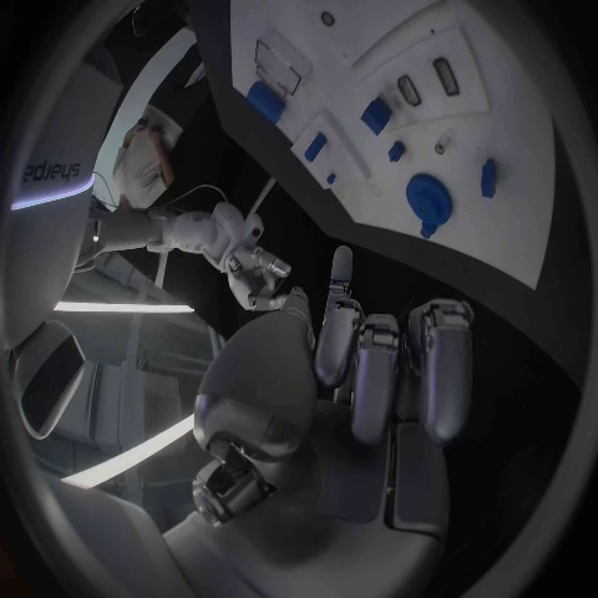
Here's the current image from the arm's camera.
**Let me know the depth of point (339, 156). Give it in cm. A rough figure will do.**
approx. 22 centimetres

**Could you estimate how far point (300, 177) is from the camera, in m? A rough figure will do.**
approx. 0.43 metres

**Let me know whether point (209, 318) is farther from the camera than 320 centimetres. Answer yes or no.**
no

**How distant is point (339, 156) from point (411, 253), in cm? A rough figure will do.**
approx. 21 centimetres

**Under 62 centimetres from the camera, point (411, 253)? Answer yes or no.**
yes

